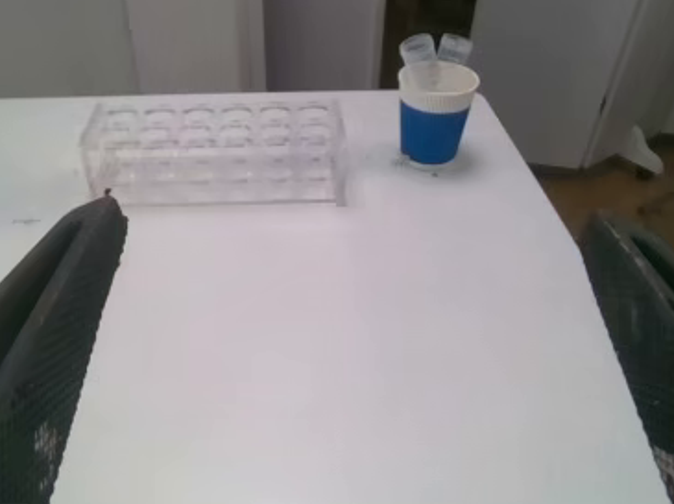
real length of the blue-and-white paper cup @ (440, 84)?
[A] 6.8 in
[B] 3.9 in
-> [B] 3.9 in
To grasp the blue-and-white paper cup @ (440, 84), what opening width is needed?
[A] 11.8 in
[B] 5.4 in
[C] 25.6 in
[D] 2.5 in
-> [D] 2.5 in
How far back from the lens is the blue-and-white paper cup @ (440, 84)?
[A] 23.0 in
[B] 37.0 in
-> [A] 23.0 in
